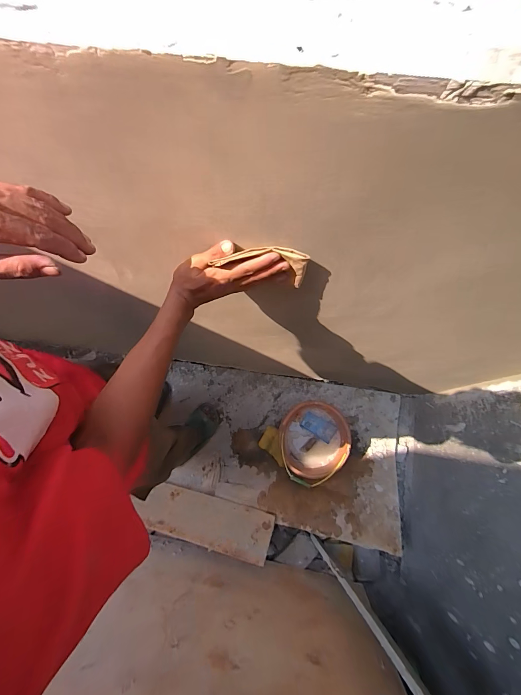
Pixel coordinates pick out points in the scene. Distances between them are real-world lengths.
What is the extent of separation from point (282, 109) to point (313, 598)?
4.391 ft

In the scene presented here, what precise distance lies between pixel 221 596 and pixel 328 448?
0.612 meters

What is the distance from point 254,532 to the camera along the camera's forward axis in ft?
3.761

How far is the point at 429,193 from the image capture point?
31.3 cm

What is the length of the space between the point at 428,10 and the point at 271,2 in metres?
0.134

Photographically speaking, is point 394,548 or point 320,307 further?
point 394,548

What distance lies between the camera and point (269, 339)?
87.5cm

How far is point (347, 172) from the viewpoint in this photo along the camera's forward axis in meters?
0.301

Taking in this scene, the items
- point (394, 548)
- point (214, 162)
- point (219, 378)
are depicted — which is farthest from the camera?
point (219, 378)

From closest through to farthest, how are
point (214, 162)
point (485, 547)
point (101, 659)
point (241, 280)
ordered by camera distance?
point (214, 162) → point (241, 280) → point (101, 659) → point (485, 547)

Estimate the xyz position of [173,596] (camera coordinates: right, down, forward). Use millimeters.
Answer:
(-261, 749, 949)

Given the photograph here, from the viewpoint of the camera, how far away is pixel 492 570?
2.687 ft

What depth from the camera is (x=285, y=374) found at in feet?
4.584

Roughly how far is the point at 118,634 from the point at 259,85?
1205 millimetres

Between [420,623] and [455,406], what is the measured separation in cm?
73.5

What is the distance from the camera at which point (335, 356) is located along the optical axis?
3.095 ft

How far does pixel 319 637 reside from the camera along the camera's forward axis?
91.6 cm

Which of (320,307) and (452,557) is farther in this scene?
(452,557)

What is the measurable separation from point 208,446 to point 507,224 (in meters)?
1.273

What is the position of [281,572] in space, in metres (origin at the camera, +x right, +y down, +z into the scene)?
(0.077, 0.840, 1.179)

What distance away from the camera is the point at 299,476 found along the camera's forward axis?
1.181 meters

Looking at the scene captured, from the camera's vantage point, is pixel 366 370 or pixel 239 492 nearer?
pixel 366 370

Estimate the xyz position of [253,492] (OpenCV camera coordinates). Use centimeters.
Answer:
(-2.8, 57.7, 125.8)
